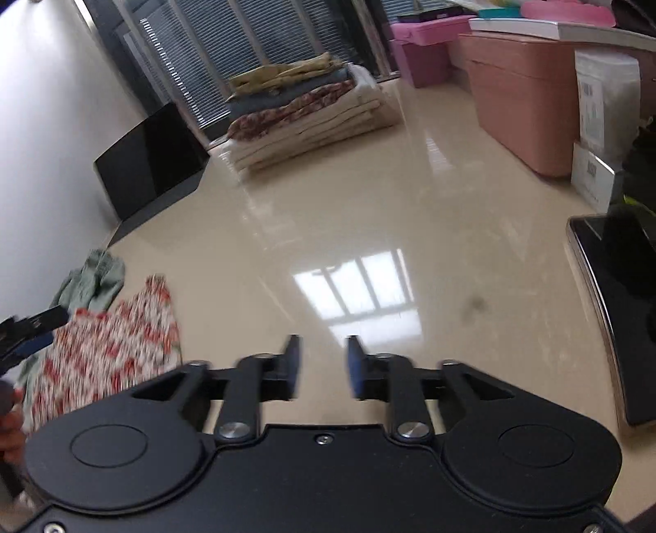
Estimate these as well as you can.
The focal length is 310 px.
Compute the depth of pixel <488, 270> in camera coordinates. Tell me briefly.
Answer: Roughly 18.8 cm.
Can you estimate how far pixel <399, 221> is from pixel <196, 331>? Tell me briefly.
Answer: Just about 20.6 cm.
Between pixel <345, 75> and pixel <76, 242>, which is further from where the shot was taken? Tell me briefly.
Answer: pixel <76, 242>
which one is more distant pixel <495, 386> or pixel <399, 221>
Answer in a sentence.
Answer: That's pixel <399, 221>.
Is pixel <427, 281> located more distant from the camera compared to pixel <196, 331>?
Answer: no
